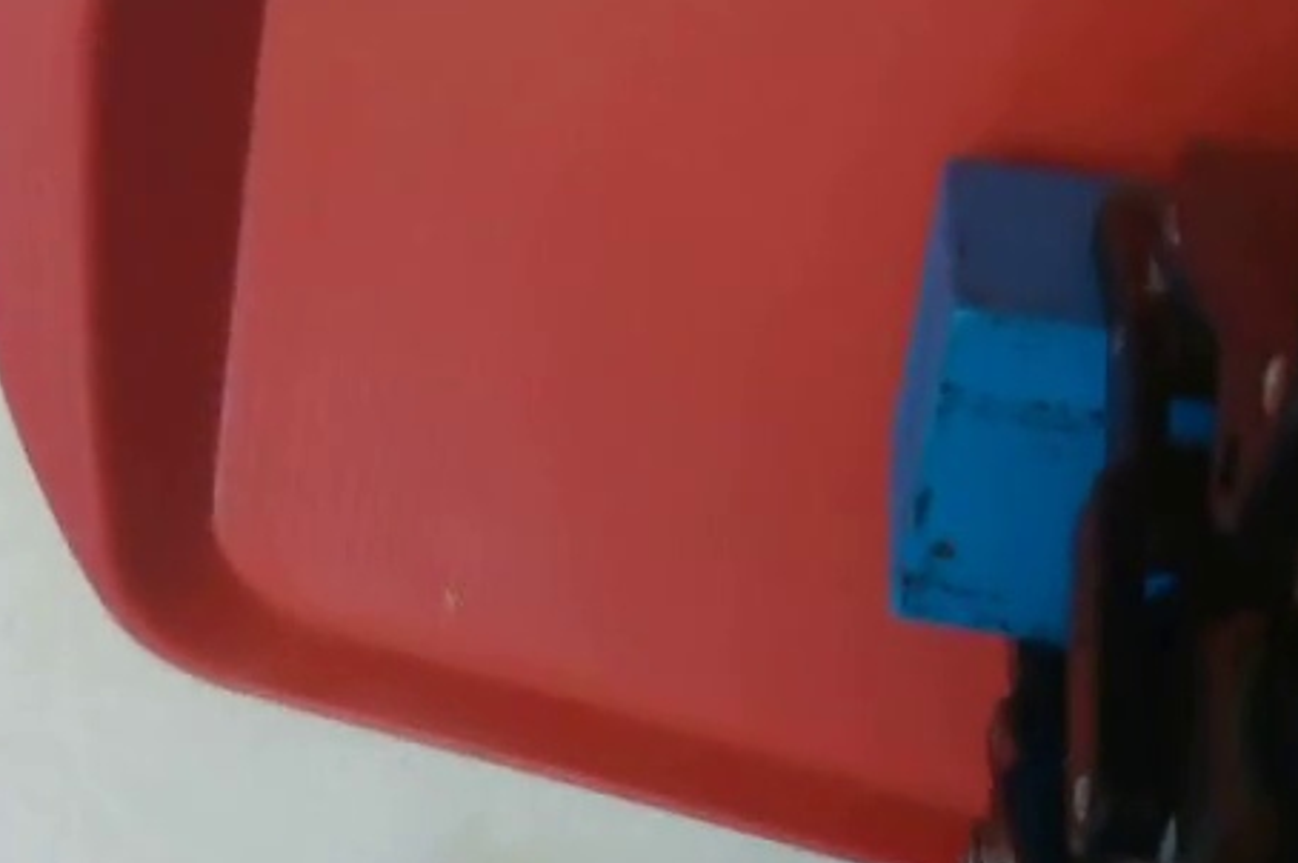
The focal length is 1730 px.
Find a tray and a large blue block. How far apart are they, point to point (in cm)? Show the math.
Tray: pixel (450, 275), depth ≈ 28.7 cm
Large blue block: pixel (1002, 418), depth ≈ 22.8 cm
Offset in the image plane ≈ 9.2 cm
Depth offset = 28.7 - 22.8 = 5.9 cm
Distance = sqrt(offset in the image plane^2 + depth offset^2) = sqrt(9.2^2 + 5.9^2) = 10.9 cm
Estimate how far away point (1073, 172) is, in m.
0.27
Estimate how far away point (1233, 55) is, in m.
0.26
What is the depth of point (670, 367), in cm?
29.5
